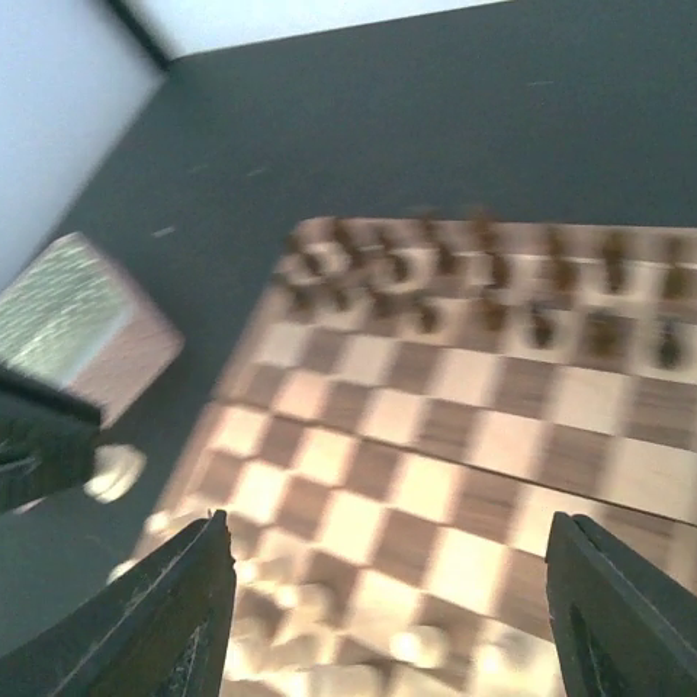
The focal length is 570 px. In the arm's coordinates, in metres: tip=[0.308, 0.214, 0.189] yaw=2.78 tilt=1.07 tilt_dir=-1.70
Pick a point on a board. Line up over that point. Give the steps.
Board: pixel (384, 453)
Where the gripper would land: (549, 640)
Error right in the image ~ -0.067 m
Error up in the image ~ 0.087 m
Image right, in the arm's axes = (cos(yaw), sin(yaw)) = (cos(2.78), sin(2.78)) = (-0.935, 0.354)
Image up, in the arm's axes = (-sin(yaw), cos(yaw)) = (-0.354, -0.935)
Move = error right * image right + error up * image up = -0.067 * (-0.935, 0.354) + 0.087 * (-0.354, -0.935) = (0.032, -0.105) m
Goal = tip + move = (0.308, 0.214) + (0.032, -0.105) = (0.340, 0.109) m
Length of the move = sqrt(0.032**2 + (-0.105)**2) = 0.110 m
Already lined up (within 0.02 m)? 0.110 >= 0.02, so no
